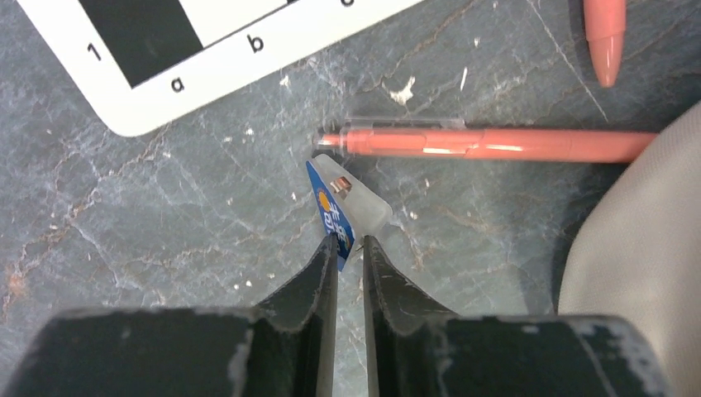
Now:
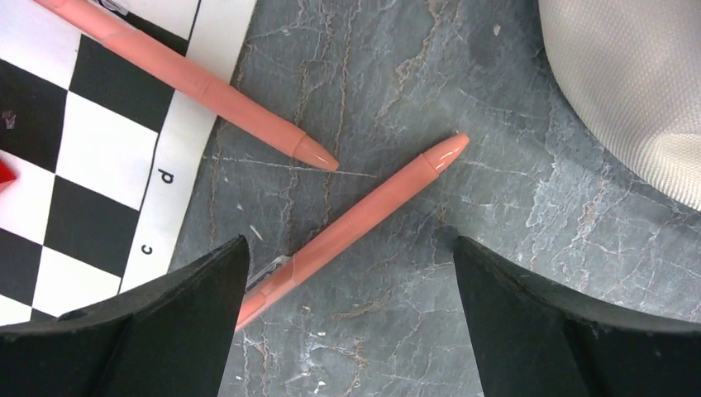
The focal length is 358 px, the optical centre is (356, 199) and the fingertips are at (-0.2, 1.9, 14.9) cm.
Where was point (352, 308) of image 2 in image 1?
[464, 214]
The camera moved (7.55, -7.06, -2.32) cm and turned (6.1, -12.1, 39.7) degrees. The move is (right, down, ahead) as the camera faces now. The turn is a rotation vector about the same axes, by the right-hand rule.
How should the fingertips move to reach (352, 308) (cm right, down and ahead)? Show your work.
In image 1: (464, 214)
Lens distortion: small
Without the rotation = (464, 214) rotated by (-6.1, 12.1, -39.7) degrees = (543, 146)
Disparity in x = 543 - 352 = 191 px
Pixels from centre = 543 - 356 = 187 px
Depth = (focal length * move right - pixels from centre * move ahead) / disparity = (358 * 7.55 - 187 * (-2.32)) / 191 = (2702.9 - (-433.84)) / 191 = 3136.74 / 191 = 16.4 cm
Right of the camera = (x - centre x) * depth / focal length = (352 - 356) * 16.4 / 358 = -0.2 cm
Down from the camera = (y - centre y) * depth / focal length = (308 - 199) * 16.4 / 358 = 5.0 cm
From the fingertips = (right, down, depth) - fingertips = (-0.2, 5.0, 16.4) - (-0.2, 1.9, 14.9) = (0.0, 3.1, 1.5) cm
Between the fingers? no
